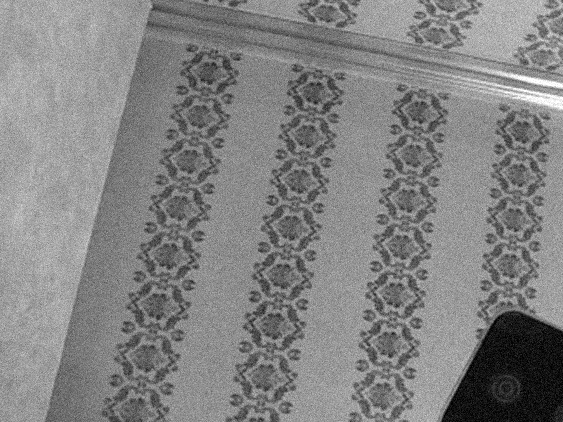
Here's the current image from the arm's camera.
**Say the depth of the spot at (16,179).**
Somewhere near 20.7 inches.

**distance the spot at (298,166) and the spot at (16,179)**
It's about 15.1 inches.

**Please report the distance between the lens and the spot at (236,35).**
Its depth is about 34.5 inches.

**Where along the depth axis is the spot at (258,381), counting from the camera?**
Estimated at 29.6 inches.

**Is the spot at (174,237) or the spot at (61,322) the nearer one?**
The spot at (61,322) is closer to the camera.

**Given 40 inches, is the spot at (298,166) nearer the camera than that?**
yes

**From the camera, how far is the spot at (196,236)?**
Maybe 31.8 inches.

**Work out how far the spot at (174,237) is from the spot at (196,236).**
Looks like 1.0 inches.

